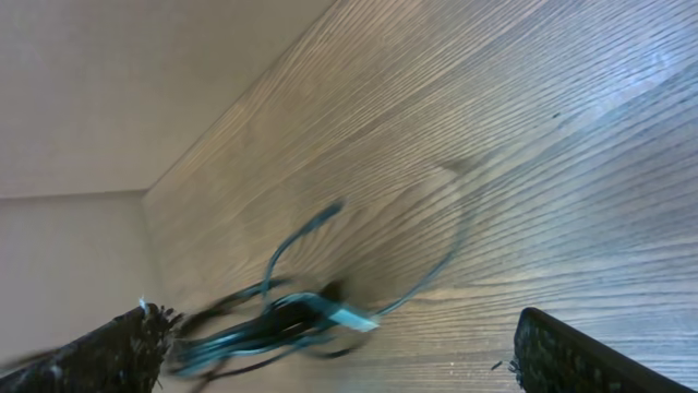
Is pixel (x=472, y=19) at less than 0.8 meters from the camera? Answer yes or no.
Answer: Yes.
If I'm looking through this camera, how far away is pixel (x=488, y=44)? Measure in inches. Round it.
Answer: 13 inches.
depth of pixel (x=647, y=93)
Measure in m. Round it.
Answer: 0.27 meters.
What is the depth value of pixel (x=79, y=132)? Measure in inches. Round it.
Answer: 21 inches.
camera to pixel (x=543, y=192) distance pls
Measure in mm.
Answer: 323 millimeters.
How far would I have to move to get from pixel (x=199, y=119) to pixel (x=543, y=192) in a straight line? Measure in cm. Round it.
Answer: 55 centimeters.
